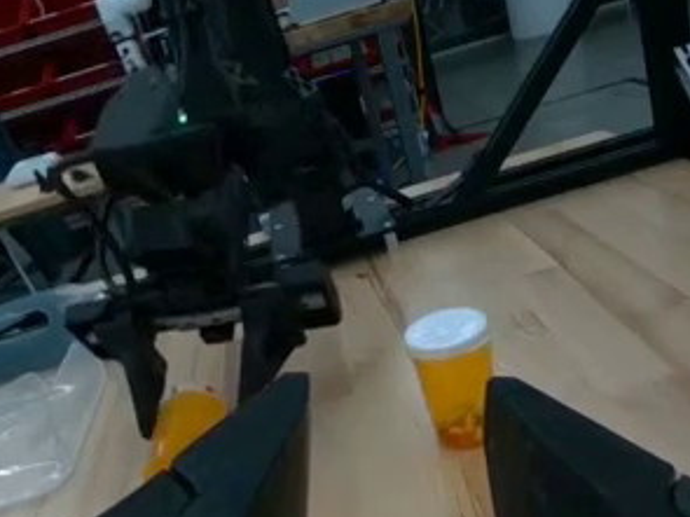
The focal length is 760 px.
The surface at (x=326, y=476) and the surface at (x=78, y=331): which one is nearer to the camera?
The surface at (x=326, y=476).

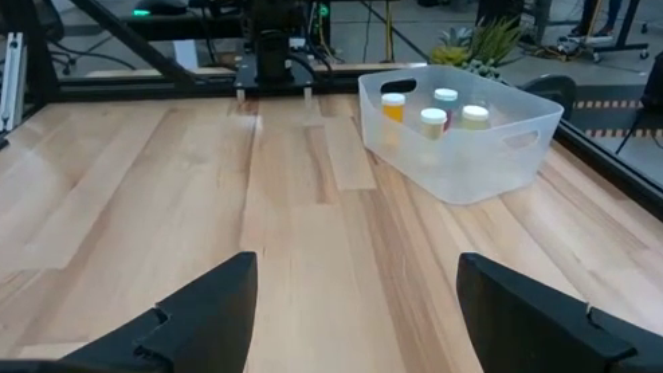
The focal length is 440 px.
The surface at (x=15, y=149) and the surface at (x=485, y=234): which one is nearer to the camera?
The surface at (x=485, y=234).

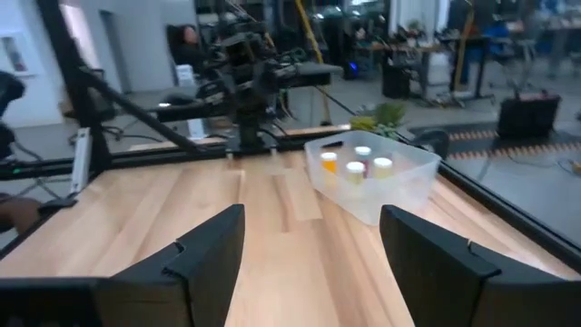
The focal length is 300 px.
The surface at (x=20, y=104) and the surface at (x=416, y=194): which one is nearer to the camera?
The surface at (x=416, y=194).

